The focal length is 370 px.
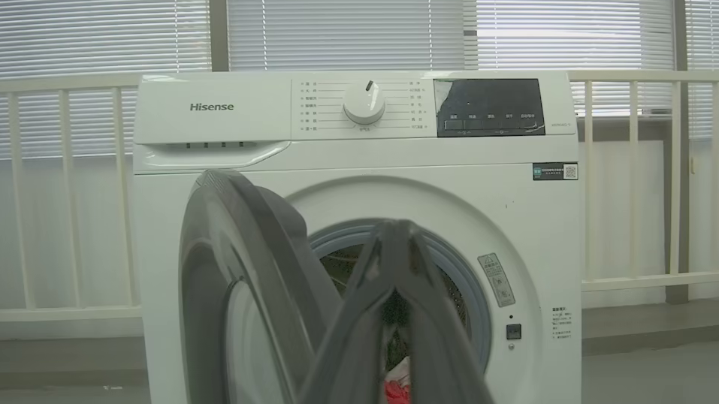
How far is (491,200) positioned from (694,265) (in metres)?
1.689

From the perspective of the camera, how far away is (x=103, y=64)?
1.538 metres

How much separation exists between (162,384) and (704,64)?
2.172 meters

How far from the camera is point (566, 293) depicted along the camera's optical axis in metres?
0.480

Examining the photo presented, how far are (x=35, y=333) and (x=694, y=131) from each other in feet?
9.312

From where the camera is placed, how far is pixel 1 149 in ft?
4.604

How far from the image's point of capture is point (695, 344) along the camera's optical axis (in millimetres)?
1241

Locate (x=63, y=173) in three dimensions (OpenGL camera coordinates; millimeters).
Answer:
(-1042, 103, -1397)

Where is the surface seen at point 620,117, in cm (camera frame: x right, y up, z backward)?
(111.1, 36.0, -140.6)

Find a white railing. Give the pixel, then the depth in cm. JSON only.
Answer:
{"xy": [714, 189], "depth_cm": 138.1}

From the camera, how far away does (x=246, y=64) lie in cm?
153.9

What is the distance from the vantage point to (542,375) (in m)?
0.492

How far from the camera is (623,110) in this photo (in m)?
1.397

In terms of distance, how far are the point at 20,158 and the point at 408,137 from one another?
156.0 centimetres

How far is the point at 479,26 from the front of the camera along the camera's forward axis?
147.3 cm
